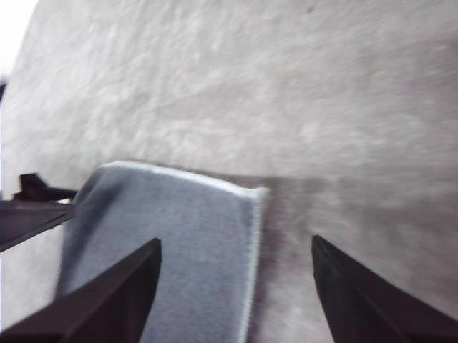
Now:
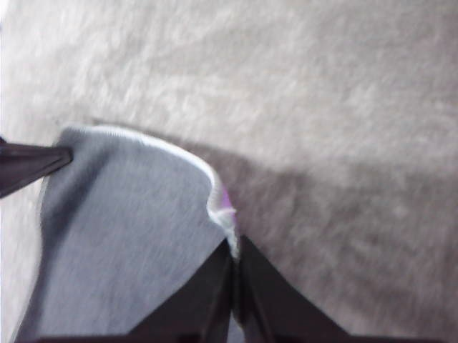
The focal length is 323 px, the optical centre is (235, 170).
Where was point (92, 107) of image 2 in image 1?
[104, 147]
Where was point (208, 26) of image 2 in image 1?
[202, 84]
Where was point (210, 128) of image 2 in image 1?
[205, 158]
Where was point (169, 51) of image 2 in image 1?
[172, 101]
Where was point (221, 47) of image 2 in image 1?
[212, 98]
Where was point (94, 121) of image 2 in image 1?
[106, 158]
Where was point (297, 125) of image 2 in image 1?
[268, 151]
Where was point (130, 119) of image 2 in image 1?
[139, 155]
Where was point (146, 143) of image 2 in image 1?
[157, 172]
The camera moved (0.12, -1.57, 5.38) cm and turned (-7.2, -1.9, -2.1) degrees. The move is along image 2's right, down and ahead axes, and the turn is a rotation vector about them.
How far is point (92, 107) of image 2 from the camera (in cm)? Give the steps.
In image 1: (104, 147)
Lens distortion: small
Corrected for the turn = (104, 147) rotated by (7.2, 1.9, 2.1) degrees = (116, 102)
Parallax in x = 116 - 92 = 24 px
Pixels from centre = 116 - 235 = -119 px
Depth = (focal length * move right - pixels from centre * move ahead) / parallax = (323 * 0.12 - (-119) * 5.38) / 24 = (38.76 - (-640.22)) / 24 = 678.98 / 24 = 28.3 cm
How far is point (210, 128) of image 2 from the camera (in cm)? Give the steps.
In image 1: (205, 158)
Lens distortion: small
Corrected for the turn = (205, 158) rotated by (7.2, 1.9, 2.1) degrees = (217, 116)
Parallax in y = 116 - 128 = -12 px
Pixels from centre = 116 - 170 = -54 px
Depth = (focal length * move down - pixels from centre * move ahead) / parallax = (323 * (-1.57) - (-54) * 5.38) / (-12) = (-507.11 - (-290.52)) / (-12) = -216.59 / (-12) = 18.0 cm
